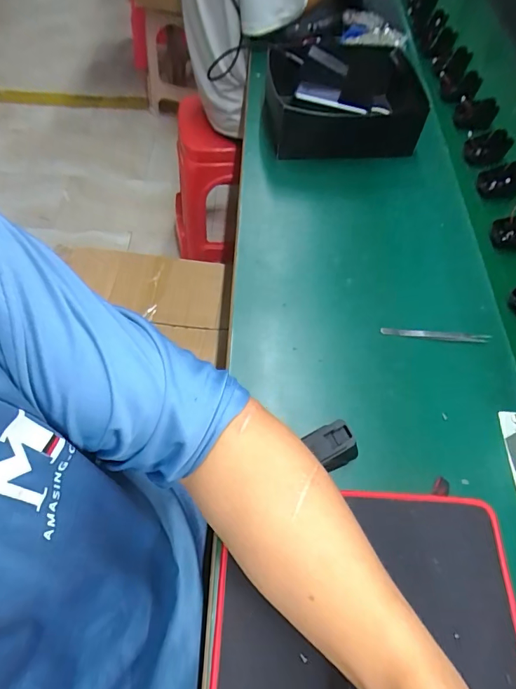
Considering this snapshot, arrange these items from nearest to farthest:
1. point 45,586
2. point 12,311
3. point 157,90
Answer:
point 12,311
point 45,586
point 157,90

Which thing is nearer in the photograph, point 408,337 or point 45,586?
point 45,586

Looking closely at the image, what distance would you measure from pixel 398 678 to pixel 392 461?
245mm

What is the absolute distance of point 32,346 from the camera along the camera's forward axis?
0.730 ft

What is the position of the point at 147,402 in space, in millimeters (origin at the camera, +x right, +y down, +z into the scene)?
(-73, 38, 276)

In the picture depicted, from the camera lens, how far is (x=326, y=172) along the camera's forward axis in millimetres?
663

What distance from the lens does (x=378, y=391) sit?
48.8 centimetres

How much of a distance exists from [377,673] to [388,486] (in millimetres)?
220

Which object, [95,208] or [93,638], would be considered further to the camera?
[95,208]

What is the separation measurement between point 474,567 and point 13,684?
37.5cm

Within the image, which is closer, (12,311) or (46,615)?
(12,311)

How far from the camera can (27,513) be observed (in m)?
0.225

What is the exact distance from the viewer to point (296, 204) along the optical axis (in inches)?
24.68

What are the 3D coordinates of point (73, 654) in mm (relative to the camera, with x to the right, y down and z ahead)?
(-121, 203, 274)

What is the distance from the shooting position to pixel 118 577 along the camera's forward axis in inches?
12.70

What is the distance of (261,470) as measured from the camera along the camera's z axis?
11.53 inches

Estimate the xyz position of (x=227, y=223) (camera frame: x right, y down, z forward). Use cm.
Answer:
(-11.3, -44.8, 154.9)

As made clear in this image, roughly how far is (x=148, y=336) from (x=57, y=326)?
0.073 metres

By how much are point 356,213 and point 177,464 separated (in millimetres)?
476

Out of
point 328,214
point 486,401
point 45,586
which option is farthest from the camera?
point 328,214

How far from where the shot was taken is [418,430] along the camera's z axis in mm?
461

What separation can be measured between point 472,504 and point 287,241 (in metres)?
0.391

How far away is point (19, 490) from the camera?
0.719 ft
